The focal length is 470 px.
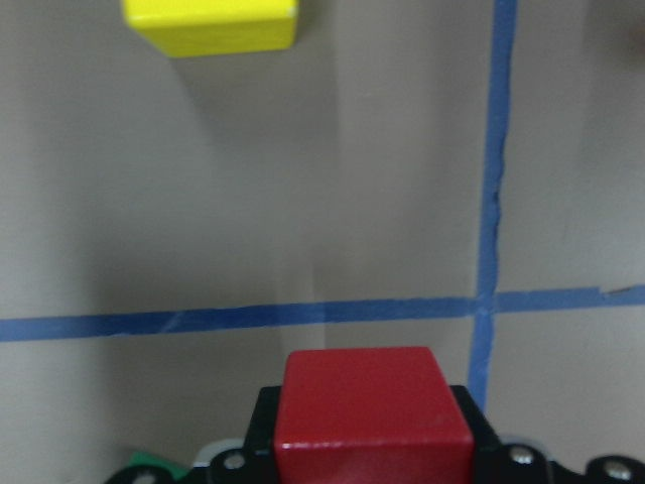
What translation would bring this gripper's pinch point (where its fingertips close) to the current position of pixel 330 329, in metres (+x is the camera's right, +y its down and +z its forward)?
(-0.010, -0.019, 0.049)

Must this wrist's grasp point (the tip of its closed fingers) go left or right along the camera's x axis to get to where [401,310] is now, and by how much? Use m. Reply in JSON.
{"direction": "right", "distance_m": 0.022}

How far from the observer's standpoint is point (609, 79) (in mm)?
199

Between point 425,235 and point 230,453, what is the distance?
12.6 centimetres

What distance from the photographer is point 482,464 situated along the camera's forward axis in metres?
0.11

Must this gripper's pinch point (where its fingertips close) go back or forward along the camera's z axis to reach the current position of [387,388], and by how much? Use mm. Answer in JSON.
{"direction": "back", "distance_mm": 33}

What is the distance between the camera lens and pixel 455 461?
0.11 metres

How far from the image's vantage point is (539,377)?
223 millimetres

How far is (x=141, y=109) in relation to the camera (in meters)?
0.19

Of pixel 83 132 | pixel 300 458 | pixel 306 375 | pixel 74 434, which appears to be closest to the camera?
pixel 300 458

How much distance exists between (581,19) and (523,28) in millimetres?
25

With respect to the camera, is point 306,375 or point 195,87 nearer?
point 306,375

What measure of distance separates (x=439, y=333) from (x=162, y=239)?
0.13m

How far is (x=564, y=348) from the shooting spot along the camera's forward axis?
22.1 centimetres

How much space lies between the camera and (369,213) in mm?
201

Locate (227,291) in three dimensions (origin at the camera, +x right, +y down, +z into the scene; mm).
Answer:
(-42, 21, 203)

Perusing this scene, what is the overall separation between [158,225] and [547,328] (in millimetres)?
181

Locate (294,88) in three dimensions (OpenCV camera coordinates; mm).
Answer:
(-12, -63, 189)

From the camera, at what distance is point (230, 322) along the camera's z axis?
205 millimetres

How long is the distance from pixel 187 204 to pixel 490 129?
0.430ft

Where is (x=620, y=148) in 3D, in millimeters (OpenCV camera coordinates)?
(130, -42, 205)

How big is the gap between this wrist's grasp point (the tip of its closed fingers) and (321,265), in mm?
66

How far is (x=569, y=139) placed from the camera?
7.96 inches

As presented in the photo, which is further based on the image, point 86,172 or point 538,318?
point 538,318

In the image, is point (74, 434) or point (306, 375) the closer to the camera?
point (306, 375)

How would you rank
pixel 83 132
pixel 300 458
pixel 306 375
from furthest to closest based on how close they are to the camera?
1. pixel 83 132
2. pixel 306 375
3. pixel 300 458

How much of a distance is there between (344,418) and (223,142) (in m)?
0.12
